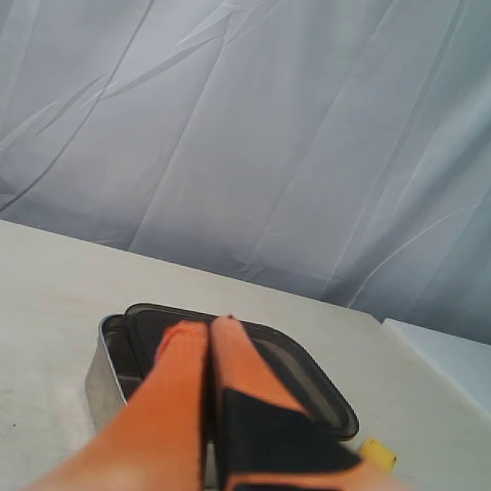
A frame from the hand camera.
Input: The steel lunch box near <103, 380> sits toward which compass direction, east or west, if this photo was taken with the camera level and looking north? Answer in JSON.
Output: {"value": "west"}
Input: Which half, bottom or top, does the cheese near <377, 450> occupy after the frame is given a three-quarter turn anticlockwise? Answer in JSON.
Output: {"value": "bottom"}
